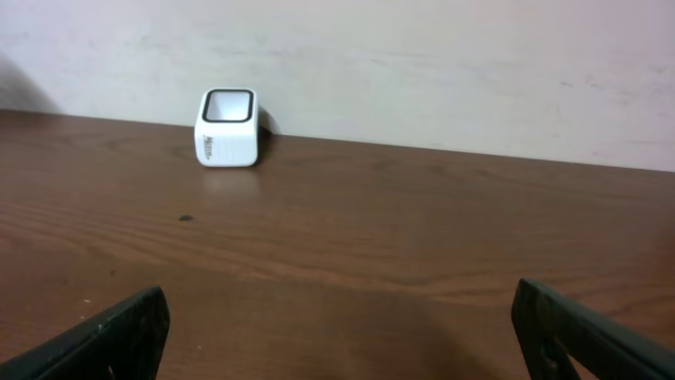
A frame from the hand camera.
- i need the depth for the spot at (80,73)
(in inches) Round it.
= 24
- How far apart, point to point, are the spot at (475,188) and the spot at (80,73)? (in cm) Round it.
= 69
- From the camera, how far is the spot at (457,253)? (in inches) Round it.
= 14
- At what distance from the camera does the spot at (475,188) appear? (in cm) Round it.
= 48
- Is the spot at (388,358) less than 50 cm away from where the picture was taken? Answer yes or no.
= Yes.
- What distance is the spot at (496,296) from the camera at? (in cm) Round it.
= 31
